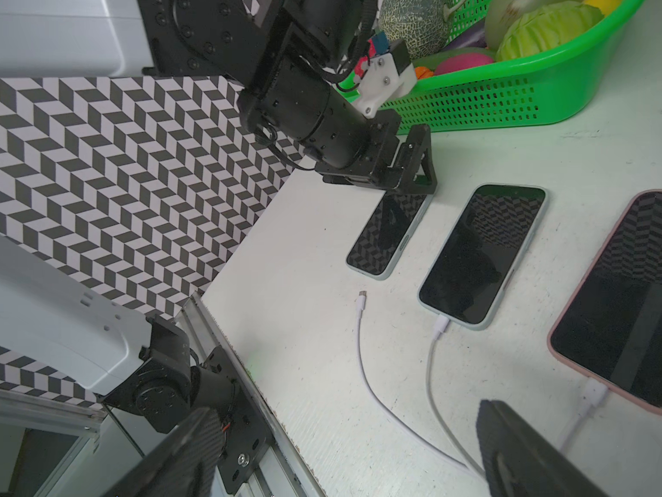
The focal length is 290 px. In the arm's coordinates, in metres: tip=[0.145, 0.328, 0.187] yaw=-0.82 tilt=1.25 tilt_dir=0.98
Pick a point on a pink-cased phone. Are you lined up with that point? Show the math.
Pink-cased phone: at (644, 302)
Spot straight below the gripper: (461, 472)
Error right in the picture ≈ 0.148 m
Error up in the picture ≈ 0.081 m
Picture right, in the arm's axes = (cos(yaw), sin(yaw)) = (cos(-0.82), sin(-0.82)) = (0.682, -0.731)
Picture up, in the arm's axes = (-sin(yaw), cos(yaw)) = (0.731, 0.682)
Move = error right × picture right + error up × picture up = 0.148 × (0.682, -0.731) + 0.081 × (0.731, 0.682) = (0.160, -0.053) m
Target = tip + move = (0.145, 0.328) + (0.160, -0.053) = (0.305, 0.275) m
Length of the move = √(0.160² + (-0.053)²) = 0.169 m
Lined up (within 0.02 m)? 0.169 ≥ 0.02, so no
